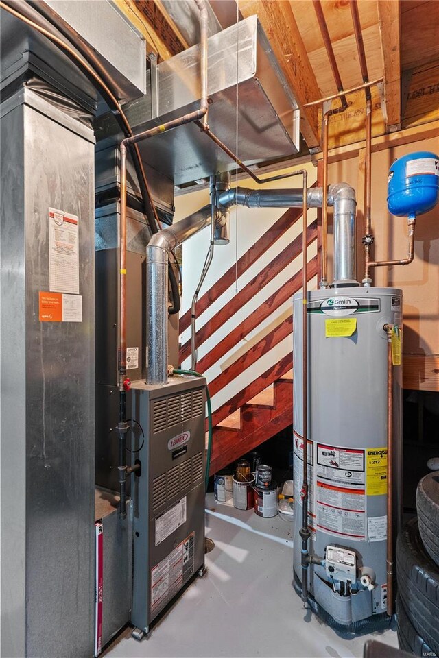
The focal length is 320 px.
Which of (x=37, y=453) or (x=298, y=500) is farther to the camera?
(x=298, y=500)

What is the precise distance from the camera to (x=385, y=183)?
2033mm

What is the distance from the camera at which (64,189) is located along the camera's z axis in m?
1.25

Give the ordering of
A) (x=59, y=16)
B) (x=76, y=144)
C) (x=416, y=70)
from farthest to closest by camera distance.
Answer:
(x=416, y=70)
(x=76, y=144)
(x=59, y=16)

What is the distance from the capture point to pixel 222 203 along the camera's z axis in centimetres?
232

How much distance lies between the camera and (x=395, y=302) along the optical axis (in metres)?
1.56

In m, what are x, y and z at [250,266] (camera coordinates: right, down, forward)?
(0.32, -0.65, 3.32)

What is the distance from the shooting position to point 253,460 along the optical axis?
9.22ft

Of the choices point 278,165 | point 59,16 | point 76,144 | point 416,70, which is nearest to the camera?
point 59,16

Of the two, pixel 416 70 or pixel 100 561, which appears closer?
pixel 100 561

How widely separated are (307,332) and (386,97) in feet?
4.34

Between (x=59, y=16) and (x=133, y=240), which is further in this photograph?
(x=133, y=240)

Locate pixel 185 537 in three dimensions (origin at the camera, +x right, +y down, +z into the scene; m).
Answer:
(-0.19, 1.17, 1.78)

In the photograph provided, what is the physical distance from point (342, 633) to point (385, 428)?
39.3 inches

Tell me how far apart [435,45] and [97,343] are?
2565mm

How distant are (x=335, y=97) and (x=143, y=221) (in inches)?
50.4

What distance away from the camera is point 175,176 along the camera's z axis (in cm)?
219

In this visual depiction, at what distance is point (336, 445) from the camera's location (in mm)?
1563

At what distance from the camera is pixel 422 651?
1.13 metres

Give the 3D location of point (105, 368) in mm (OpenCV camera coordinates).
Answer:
(-617, 214, 1726)

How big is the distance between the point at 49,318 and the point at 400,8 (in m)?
2.24

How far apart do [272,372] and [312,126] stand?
5.51 ft

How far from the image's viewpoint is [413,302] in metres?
1.95
